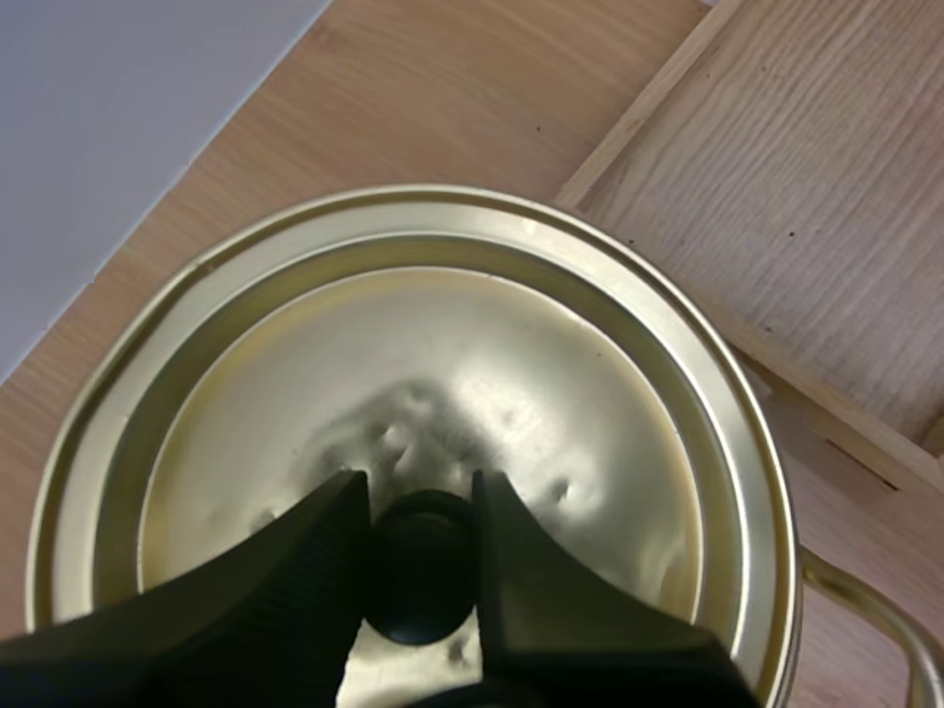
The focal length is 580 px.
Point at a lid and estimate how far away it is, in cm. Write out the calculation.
Pixel: (418, 338)
Edge pixels: (84, 390), (777, 461)
Apparent size = √((777 − 84)² + (461 − 390)²) = 697 px
Real size ≈ 16.2 cm
Depth = focal length × real size / apparent size = 580 × 16.2 / 697 = 13.5 cm
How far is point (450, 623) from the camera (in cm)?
11.6
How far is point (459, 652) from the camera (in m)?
0.129
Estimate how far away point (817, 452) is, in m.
0.208
